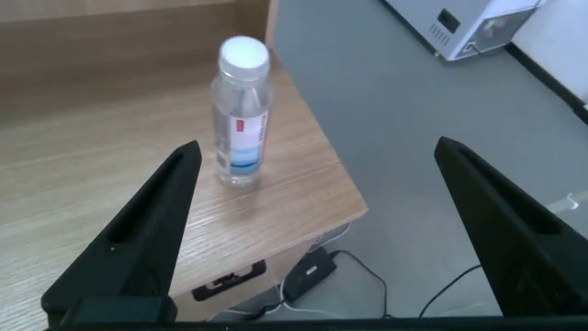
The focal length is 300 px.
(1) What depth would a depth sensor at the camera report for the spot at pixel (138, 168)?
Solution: about 37.0 centimetres
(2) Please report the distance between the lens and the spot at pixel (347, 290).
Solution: about 109.3 centimetres
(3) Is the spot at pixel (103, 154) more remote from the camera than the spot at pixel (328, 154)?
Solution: no
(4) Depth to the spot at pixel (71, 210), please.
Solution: about 33.0 centimetres
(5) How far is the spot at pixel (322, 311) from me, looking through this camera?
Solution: about 103.8 centimetres
